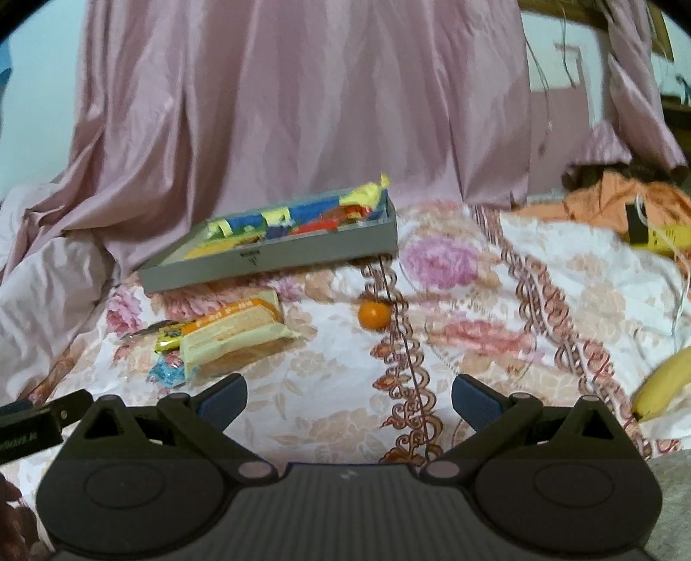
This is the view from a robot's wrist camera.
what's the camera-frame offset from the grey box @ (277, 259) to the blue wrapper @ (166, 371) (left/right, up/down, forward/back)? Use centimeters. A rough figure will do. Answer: Left: 13 cm / down: 13 cm / back: 3 cm.
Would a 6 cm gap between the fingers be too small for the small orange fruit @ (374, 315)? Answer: No.
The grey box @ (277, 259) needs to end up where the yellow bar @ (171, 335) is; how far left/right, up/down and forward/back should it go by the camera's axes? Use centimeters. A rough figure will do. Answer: Left: 14 cm / down: 9 cm / back: 1 cm.
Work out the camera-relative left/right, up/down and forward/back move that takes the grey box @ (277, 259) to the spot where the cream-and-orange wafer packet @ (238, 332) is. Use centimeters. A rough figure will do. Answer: Left: 3 cm / down: 8 cm / back: 4 cm.
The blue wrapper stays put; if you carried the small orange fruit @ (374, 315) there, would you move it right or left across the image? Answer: Left.
